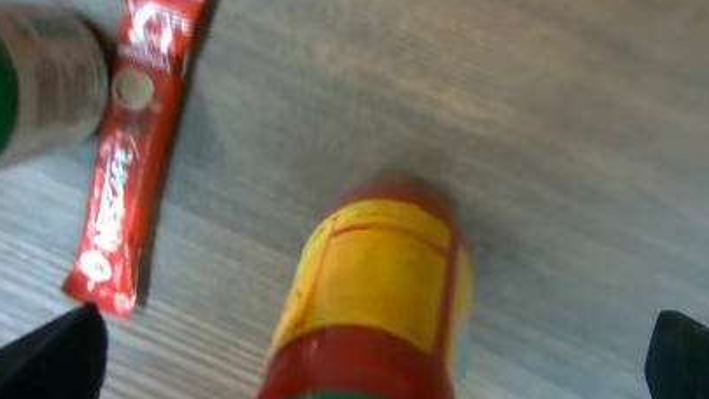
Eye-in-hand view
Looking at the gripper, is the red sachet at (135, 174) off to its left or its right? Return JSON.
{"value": "left"}
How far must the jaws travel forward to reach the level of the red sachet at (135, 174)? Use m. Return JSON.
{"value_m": 0.140}
